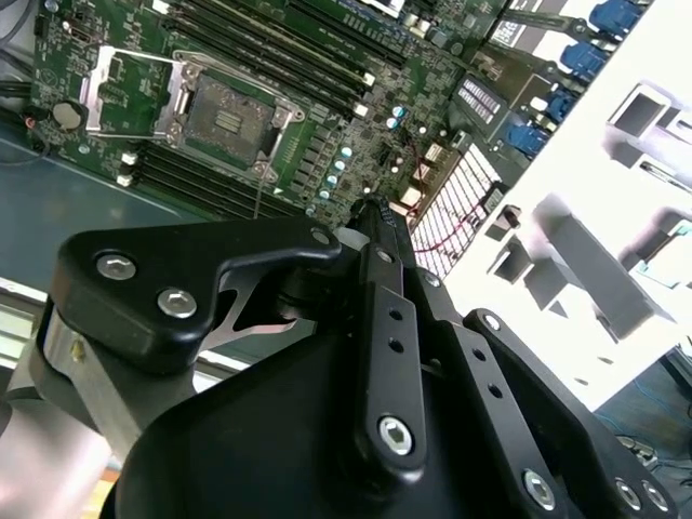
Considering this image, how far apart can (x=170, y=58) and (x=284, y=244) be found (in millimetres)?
266

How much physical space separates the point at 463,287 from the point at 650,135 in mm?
246

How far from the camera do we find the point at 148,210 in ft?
1.158

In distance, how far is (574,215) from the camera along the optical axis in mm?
385

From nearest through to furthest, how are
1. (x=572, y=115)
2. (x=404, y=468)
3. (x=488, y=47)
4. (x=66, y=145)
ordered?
(x=404, y=468) < (x=572, y=115) < (x=488, y=47) < (x=66, y=145)

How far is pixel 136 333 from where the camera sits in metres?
0.070

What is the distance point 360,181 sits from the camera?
35.6cm

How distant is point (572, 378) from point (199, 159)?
47.7cm

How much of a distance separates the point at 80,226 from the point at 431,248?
0.800 feet

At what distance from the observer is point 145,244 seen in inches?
3.34

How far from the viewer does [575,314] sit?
44.7 centimetres

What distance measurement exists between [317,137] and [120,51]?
0.496 ft

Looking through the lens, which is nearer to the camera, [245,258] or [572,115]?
[245,258]

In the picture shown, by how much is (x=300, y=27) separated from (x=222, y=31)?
0.054m

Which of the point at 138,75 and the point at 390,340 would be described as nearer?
the point at 390,340

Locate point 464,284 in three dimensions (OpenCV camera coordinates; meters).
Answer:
(0.063, 0.015, 0.225)

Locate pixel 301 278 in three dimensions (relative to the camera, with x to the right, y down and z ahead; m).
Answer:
(-0.011, 0.006, 0.111)

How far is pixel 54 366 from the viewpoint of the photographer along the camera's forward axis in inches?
3.24

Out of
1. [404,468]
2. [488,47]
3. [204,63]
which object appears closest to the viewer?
[404,468]

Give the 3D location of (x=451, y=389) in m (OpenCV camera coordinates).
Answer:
(0.023, 0.028, 0.090)

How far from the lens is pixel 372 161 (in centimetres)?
34.7

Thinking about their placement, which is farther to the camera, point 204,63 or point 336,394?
point 204,63

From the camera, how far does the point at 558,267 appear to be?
397 millimetres
